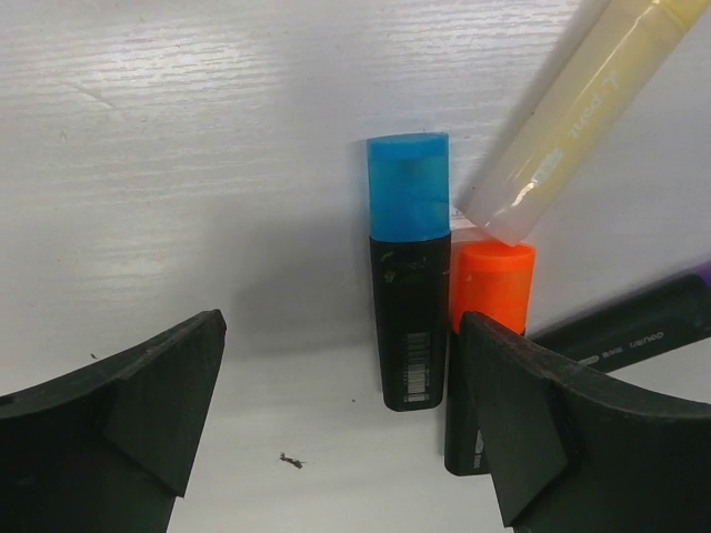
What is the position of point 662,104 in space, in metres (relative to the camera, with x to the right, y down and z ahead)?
(0.101, -0.056, 0.143)

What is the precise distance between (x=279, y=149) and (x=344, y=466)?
0.459 ft

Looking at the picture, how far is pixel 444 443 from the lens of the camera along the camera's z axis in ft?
0.634

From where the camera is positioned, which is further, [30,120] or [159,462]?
[30,120]

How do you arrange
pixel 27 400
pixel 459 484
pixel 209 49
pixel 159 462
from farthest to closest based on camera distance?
pixel 459 484 → pixel 209 49 → pixel 159 462 → pixel 27 400

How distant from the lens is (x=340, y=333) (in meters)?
0.168

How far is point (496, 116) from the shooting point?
0.141 m

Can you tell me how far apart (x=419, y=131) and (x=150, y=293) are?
11.0 centimetres

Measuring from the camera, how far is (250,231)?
0.150 metres

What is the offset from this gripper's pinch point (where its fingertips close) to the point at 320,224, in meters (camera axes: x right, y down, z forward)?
(-0.007, -0.033, 0.001)

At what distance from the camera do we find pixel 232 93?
133 millimetres

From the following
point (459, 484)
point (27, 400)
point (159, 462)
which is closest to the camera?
point (27, 400)

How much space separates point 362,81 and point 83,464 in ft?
0.395

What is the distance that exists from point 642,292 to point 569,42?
9.9 cm

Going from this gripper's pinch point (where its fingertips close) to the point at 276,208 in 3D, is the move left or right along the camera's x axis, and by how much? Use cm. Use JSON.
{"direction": "left", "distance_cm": 2.2}

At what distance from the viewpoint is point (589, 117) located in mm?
129

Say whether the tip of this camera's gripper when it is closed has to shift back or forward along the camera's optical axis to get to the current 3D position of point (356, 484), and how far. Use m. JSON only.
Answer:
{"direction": "forward", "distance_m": 0.050}

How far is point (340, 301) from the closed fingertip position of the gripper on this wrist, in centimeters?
1.4

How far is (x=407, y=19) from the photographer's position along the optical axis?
0.421 ft

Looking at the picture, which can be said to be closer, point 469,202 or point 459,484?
point 469,202

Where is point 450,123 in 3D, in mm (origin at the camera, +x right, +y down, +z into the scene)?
(30, -48, 141)

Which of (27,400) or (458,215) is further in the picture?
(458,215)

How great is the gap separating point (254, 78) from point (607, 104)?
106 millimetres

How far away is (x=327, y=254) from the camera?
0.155 meters

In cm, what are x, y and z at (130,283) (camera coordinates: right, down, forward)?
(-8.1, 0.4, 15.4)

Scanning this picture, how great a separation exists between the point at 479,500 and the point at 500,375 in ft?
0.425

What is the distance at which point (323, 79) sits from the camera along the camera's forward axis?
0.436 feet
